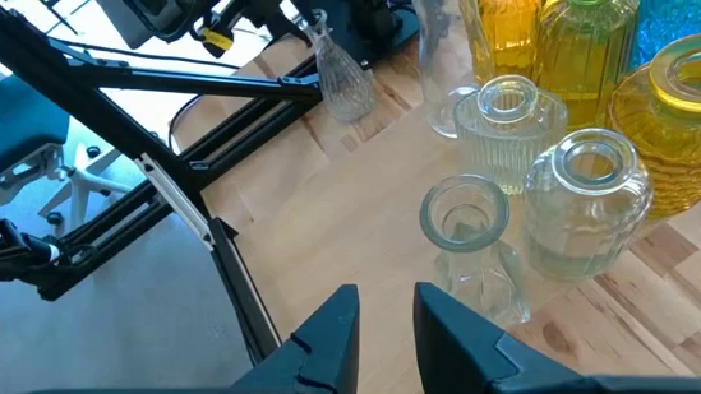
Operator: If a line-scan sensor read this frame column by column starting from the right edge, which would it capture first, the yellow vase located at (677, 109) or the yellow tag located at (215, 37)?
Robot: The yellow vase
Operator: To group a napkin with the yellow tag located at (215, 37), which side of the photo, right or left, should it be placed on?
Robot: Left
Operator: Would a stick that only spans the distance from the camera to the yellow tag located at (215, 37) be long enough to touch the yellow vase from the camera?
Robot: Yes
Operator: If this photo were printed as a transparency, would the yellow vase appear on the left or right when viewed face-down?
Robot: Left
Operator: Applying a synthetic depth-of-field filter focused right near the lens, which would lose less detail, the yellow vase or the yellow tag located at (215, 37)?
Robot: The yellow vase
